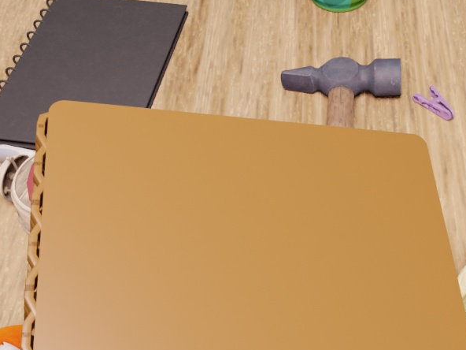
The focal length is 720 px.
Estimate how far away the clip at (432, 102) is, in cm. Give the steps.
Edges: (413, 94), (454, 118)
Real size ~ 5.0 cm
Apparent size = sqrt((454 - 413)**2 + (118 - 94)**2) = 48 px
Distance from the camera = focal length * real size / apparent size = 720 * 5.0 / 48 = 75.0 cm
